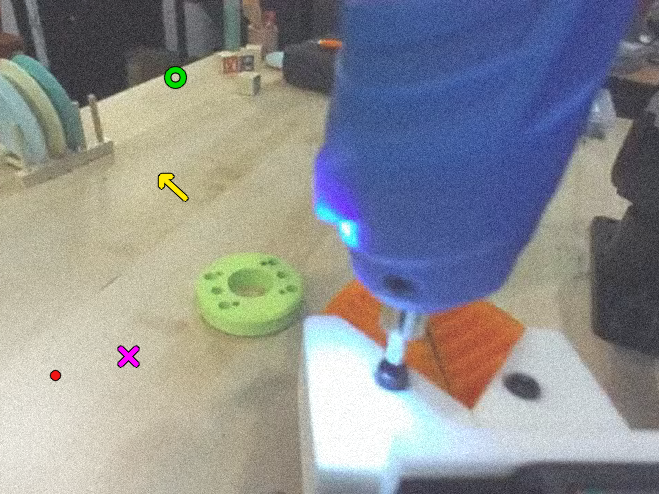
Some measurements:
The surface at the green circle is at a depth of 88 cm.
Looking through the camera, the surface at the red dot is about 33 cm away.
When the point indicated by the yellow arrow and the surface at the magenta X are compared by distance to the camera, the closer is the surface at the magenta X.
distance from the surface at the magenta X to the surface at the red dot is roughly 5 cm
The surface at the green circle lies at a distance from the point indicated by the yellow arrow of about 38 cm.
